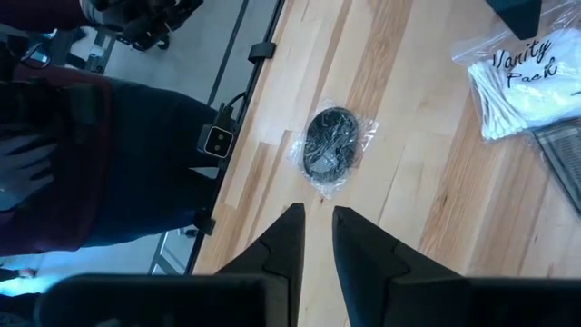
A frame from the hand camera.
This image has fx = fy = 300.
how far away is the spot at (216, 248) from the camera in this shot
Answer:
Looks like 464 millimetres.
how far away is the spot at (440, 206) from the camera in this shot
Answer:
Looks like 279 millimetres.
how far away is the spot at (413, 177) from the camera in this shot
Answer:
Looks like 301 millimetres.
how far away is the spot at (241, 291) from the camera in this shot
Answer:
Looks like 36 millimetres.
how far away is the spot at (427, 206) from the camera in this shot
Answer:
Looks like 286 millimetres.
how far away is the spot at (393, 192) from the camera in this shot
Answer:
Looks like 310 millimetres.
